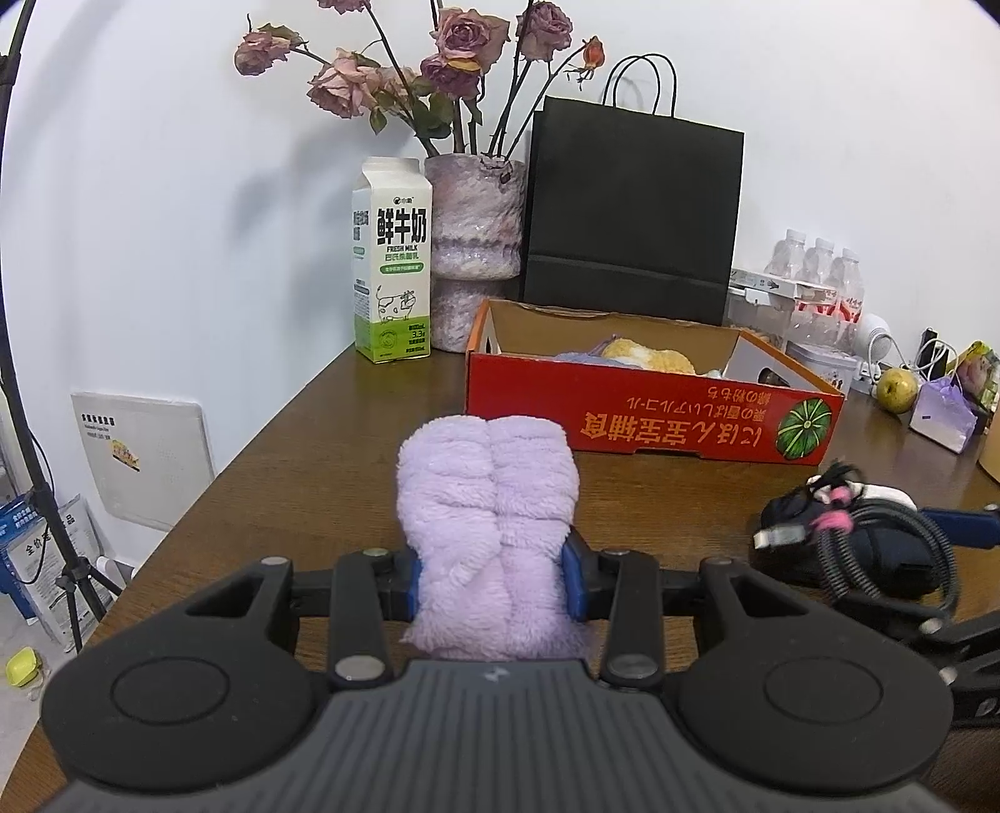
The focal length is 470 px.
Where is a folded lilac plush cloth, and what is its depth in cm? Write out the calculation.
Location: (491, 520)
Opposite edges: (408, 542), (566, 535)
Size in the image = √((566 − 408)² + (542 − 535)²) = 158 px
Real size ≈ 4.4 cm
Distance from the camera = focal length × real size ÷ size in the image = 470 × 4.4 ÷ 158 = 13.1 cm
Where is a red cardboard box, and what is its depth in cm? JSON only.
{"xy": [650, 413], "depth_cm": 33.6}
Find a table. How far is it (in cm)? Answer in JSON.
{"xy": [300, 451], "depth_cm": 32.5}
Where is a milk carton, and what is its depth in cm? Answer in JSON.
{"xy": [392, 263], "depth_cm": 47.7}
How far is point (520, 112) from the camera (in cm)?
53.7
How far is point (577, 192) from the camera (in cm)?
49.0
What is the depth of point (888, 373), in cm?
51.6
